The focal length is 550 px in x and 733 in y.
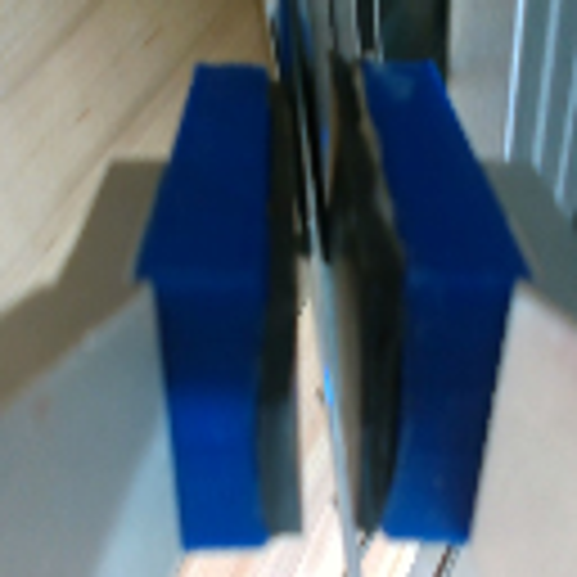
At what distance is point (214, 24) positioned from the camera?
174mm

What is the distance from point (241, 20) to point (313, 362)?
14.8 centimetres

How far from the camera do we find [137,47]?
15.4cm

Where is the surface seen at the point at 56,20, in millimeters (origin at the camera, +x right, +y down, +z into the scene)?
(-56, -48, 134)

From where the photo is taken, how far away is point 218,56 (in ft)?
0.588

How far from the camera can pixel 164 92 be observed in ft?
0.544

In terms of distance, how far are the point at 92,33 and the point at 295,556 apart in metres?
0.261

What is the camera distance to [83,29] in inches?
5.53

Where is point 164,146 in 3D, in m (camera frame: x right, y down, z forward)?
(-0.038, -0.032, 0.171)

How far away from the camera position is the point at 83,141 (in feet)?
0.488

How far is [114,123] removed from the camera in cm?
15.5

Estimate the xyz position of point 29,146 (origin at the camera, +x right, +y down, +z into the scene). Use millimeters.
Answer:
(-64, -26, 137)

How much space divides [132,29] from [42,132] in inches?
1.29

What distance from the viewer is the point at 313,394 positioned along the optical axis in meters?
0.302

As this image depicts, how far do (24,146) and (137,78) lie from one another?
0.035m

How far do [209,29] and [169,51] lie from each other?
0.016 meters

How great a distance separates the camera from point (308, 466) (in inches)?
12.60
